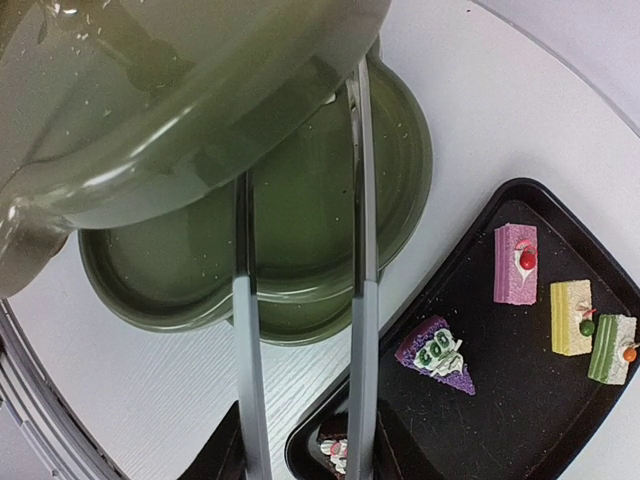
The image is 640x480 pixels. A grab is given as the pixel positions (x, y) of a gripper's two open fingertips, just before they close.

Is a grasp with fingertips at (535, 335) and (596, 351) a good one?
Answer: Yes

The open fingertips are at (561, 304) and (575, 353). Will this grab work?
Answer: No

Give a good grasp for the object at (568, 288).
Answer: [[565, 360], [570, 274]]

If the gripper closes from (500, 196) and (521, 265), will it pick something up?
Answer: No

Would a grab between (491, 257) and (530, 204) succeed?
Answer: No

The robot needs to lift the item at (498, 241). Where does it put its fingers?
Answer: [[475, 270], [547, 257]]

